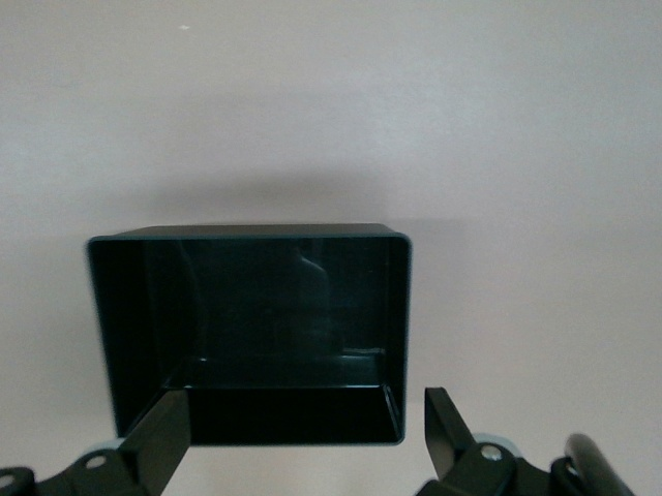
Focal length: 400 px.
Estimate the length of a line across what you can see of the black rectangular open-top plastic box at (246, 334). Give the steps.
Real size ≈ 30.9 cm
Opposite edges: (102, 334), (407, 334)
Size in the image = 407 − 102 = 305 px
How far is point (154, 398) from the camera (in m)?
0.48
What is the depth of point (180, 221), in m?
0.48
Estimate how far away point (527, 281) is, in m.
0.50
